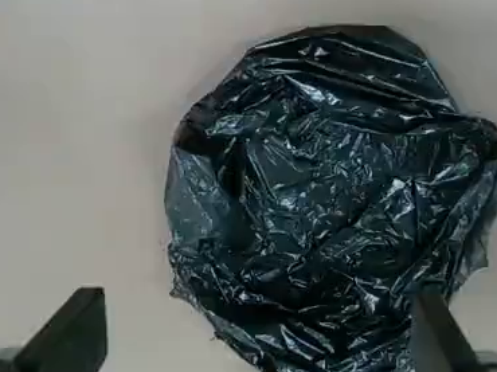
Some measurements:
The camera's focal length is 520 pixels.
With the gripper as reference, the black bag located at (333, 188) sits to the right.
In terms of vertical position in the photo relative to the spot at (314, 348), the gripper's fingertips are further up.
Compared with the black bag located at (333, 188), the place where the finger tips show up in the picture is lower.
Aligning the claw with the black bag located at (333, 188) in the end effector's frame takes 4.7 cm to the right and 5.8 cm down.
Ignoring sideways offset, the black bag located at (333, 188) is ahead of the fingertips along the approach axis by 37.7 cm.
